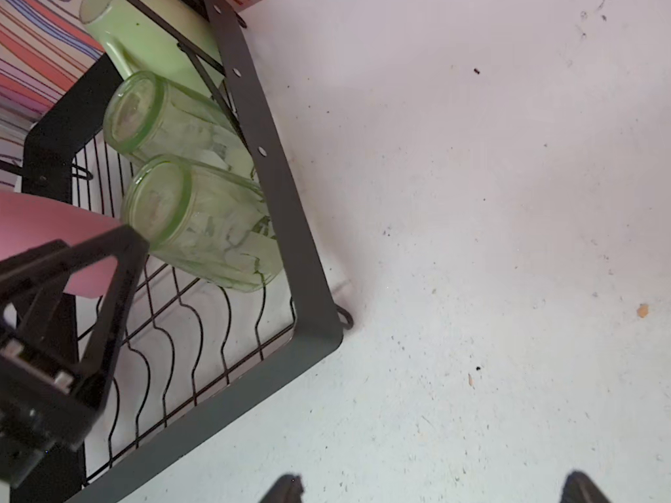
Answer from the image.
### depth from camera for the pale yellow-green mug @ [125, 26]
I need it in meters.
0.417

### depth from camera for pixel [337, 265]
I need it in meters.
0.358

### depth from camera for pixel [437, 150]
I need it in meters.
0.331

### depth from camera for pixel [395, 180]
I need it in meters.
0.348

### depth from camera for pixel [33, 424]
I need it in meters.
0.192

### depth from camera for pixel [188, 471]
I need it in meters.
0.396

### Give me the depth of pixel [466, 130]. I need it in meters.
0.320

